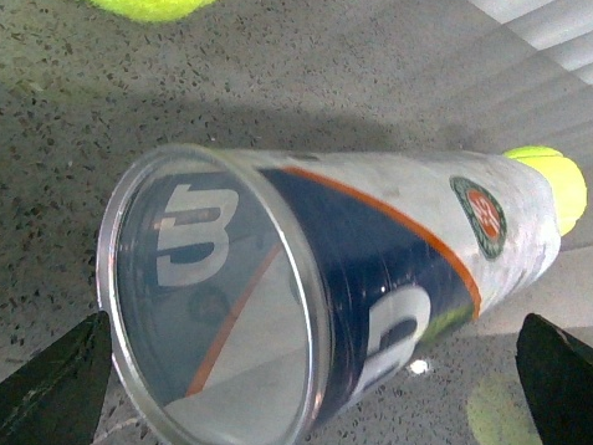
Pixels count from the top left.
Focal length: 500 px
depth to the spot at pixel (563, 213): 332 mm
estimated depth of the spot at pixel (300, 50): 255 mm
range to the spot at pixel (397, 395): 242 mm
